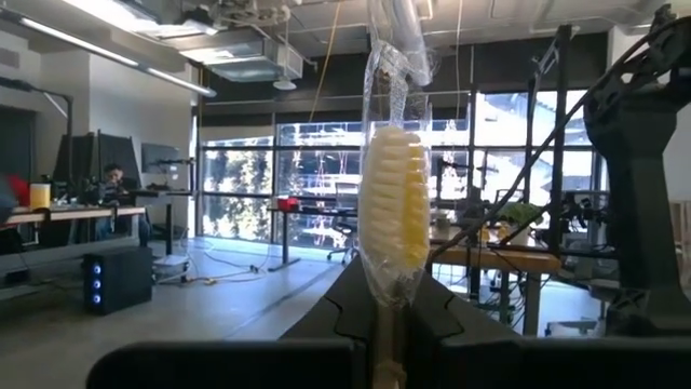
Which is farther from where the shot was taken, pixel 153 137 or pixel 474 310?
pixel 153 137

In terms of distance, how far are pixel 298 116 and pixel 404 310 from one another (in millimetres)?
5161

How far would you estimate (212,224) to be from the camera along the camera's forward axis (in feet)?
17.324

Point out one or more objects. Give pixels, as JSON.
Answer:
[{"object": "clear wrapper", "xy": [394, 205]}]

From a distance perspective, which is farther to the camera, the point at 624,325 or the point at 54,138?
the point at 54,138

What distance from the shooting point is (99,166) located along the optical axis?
3286 millimetres

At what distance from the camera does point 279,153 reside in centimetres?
506.5

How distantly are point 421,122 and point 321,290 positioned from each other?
3.604 m

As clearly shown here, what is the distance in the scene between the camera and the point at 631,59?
1.207 feet

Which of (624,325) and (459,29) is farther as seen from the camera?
(459,29)

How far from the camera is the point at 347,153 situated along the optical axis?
480.8cm

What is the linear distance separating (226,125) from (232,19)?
6.588ft

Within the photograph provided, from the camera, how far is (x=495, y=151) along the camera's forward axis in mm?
4285

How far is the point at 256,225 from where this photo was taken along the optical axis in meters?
5.097

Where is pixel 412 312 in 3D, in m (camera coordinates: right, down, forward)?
(0.013, 0.023, 0.070)

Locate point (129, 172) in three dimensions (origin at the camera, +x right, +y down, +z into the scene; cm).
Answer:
(-222.0, -25.9, 352.3)

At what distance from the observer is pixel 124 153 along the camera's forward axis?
3.504 m

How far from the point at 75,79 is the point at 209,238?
2.599 meters
